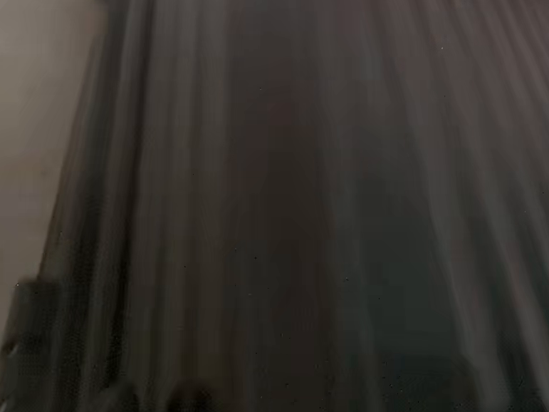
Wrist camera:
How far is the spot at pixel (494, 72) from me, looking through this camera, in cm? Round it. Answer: ~15 cm.
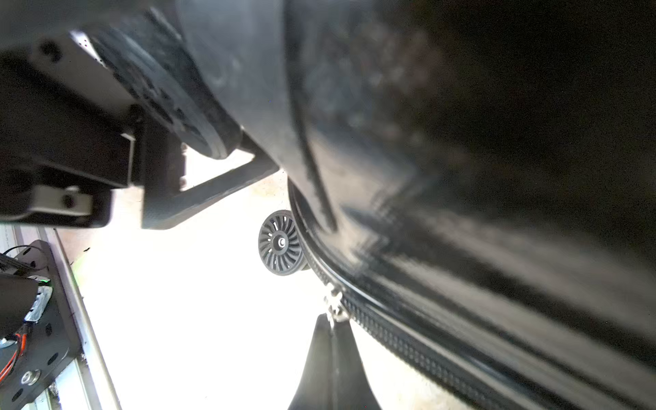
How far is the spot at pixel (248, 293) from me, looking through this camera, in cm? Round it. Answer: ~23 cm.
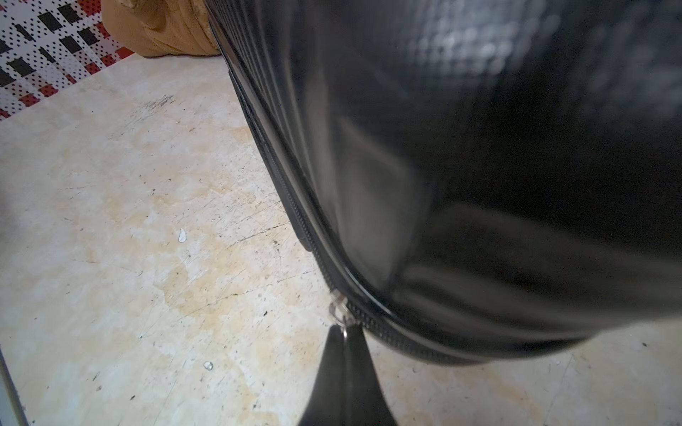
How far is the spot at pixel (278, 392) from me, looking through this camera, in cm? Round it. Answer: ~18 cm.
